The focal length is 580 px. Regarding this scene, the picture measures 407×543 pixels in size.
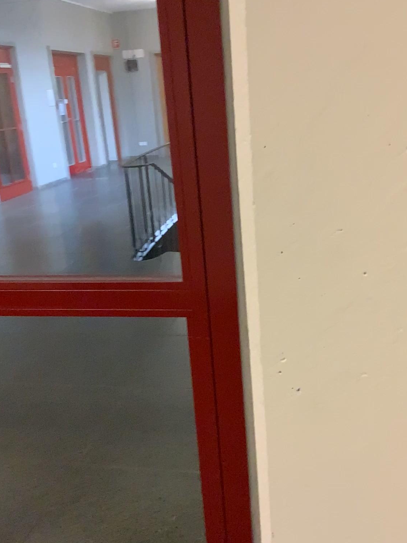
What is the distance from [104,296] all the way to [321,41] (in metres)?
0.95

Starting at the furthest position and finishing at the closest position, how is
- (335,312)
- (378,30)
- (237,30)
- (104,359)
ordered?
(104,359), (335,312), (237,30), (378,30)

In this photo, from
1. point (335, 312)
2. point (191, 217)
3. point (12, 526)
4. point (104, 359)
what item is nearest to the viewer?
point (335, 312)

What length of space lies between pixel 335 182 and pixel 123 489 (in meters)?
2.05

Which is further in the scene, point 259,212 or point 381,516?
point 381,516

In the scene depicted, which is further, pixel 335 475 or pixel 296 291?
pixel 335 475

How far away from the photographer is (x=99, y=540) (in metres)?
2.09

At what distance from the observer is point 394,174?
0.59 metres

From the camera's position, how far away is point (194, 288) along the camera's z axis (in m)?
1.36

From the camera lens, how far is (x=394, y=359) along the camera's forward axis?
2.15 feet

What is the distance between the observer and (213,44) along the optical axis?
1165mm

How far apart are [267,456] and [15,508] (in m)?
1.90

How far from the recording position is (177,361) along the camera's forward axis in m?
3.47

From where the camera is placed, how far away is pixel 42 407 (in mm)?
3033

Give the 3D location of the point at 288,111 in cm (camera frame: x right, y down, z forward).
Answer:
(9, -17, 60)

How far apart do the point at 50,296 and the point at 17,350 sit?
2.47 metres

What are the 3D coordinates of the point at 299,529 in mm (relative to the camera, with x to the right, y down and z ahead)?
(127, 340, 756)

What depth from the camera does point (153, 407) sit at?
9.73 ft

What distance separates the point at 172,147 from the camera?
130 cm

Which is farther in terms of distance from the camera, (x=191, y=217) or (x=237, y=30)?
(x=191, y=217)

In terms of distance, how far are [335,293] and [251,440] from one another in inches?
12.2

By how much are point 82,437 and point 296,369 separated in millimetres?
2260

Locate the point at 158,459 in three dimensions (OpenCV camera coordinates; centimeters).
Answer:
(-19, 82, 253)
